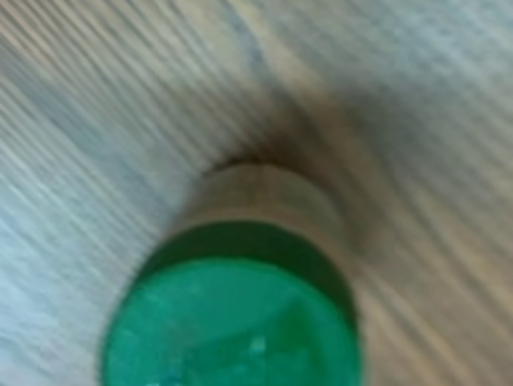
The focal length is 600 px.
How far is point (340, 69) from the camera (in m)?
0.208
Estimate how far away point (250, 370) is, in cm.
13.3
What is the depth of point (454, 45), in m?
0.204
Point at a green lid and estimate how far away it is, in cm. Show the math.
Pixel: (233, 361)
Opposite edges: (104, 351), (358, 351)
Size in pixels = 358 - 104 = 254 px
True size: about 5.8 cm
Depth = focal length * true size / size in pixels = 600 * 5.8 / 254 = 13.7 cm
